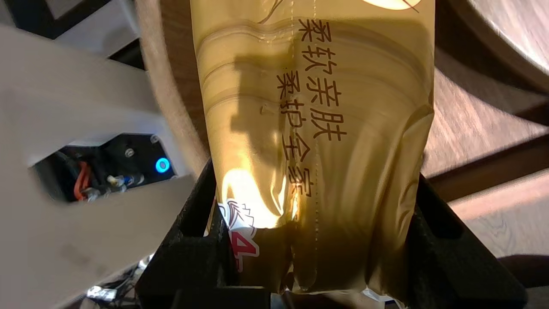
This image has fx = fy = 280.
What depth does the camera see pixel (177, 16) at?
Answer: 22.1 cm
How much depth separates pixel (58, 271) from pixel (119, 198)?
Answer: 5.4 cm
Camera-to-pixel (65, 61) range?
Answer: 19.4 cm
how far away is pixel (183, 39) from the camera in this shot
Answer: 22.6 cm
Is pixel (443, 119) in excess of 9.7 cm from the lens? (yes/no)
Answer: yes
